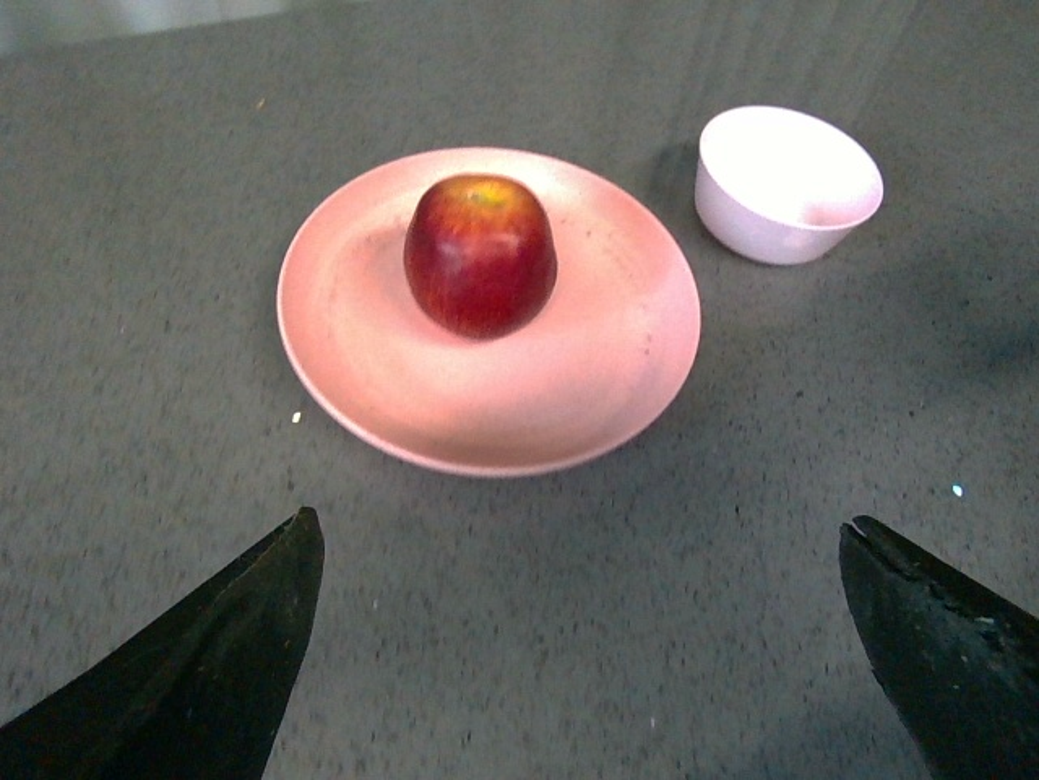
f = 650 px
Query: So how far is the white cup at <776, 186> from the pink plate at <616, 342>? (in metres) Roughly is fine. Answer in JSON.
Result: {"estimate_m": 0.20}
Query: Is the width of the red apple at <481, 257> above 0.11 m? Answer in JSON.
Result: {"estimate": false}
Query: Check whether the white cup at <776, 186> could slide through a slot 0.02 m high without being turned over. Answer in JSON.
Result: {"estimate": false}
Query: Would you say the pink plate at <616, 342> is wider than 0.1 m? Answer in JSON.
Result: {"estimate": true}
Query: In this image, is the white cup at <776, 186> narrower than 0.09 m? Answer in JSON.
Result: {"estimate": false}
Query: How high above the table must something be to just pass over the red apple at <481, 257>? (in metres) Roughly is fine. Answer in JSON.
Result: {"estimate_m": 0.08}
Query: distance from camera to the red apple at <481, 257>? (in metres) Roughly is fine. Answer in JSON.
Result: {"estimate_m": 0.30}
